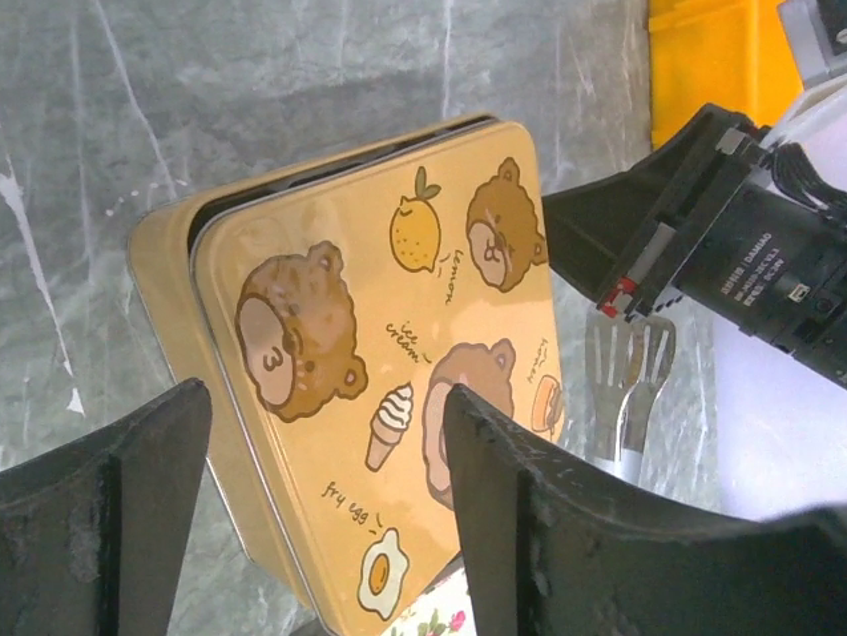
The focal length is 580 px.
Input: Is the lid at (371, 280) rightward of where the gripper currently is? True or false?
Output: true
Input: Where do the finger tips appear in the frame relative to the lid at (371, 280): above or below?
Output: below
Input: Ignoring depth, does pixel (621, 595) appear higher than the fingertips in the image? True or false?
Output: false
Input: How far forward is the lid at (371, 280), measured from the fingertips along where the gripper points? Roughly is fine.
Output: ~0.07 metres
